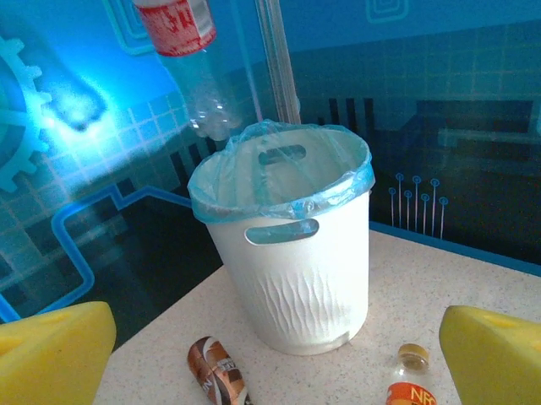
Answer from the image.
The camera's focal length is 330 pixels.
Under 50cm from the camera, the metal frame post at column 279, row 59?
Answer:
no
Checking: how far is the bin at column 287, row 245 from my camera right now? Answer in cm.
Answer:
40.1cm
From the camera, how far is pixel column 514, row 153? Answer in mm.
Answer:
540mm
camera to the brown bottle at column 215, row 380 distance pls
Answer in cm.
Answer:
47.1cm
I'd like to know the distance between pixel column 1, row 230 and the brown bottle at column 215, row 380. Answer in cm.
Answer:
37.5cm
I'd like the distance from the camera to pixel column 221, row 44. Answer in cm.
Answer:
66.2cm
